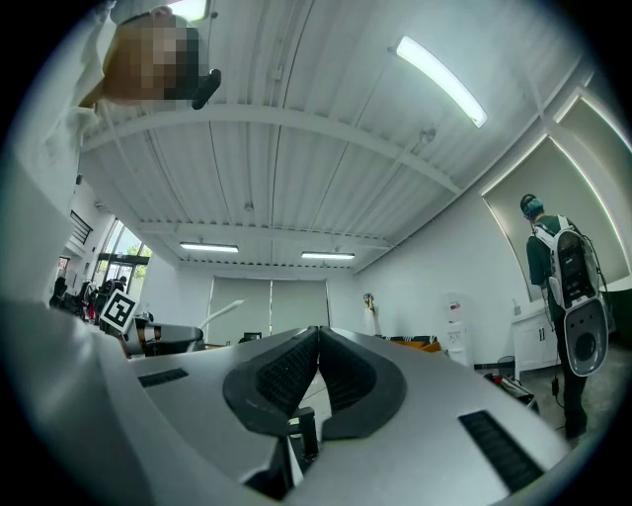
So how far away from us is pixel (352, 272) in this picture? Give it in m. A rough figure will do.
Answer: 5.0 m.
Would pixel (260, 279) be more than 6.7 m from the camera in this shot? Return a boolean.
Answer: False
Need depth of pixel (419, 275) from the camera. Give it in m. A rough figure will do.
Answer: 2.7 m.
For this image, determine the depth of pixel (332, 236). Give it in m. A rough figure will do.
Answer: 3.0 m.
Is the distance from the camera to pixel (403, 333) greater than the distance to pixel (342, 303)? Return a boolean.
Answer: False
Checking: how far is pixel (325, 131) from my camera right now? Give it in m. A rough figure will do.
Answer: 1.1 m.
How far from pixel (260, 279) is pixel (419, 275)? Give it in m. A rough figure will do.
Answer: 4.1 m.
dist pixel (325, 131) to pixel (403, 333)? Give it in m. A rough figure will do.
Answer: 3.9 m.
